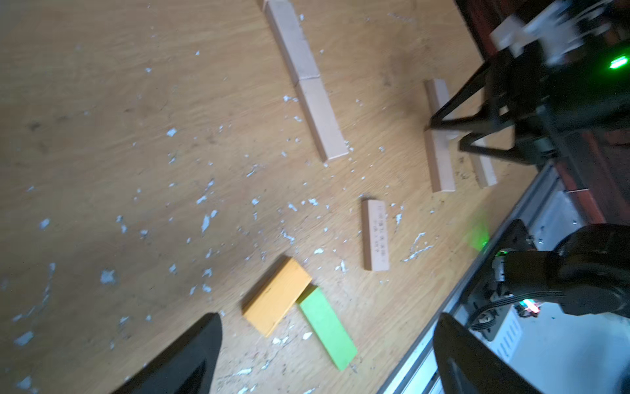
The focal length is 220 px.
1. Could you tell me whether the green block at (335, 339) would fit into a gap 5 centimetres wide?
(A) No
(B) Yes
(B)
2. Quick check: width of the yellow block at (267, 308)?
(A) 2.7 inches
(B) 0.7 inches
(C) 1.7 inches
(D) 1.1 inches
(D)
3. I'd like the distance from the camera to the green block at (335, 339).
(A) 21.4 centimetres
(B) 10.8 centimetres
(A)
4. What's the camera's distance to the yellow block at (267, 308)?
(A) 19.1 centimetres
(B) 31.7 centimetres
(A)
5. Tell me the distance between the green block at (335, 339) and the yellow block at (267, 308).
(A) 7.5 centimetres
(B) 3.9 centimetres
(A)
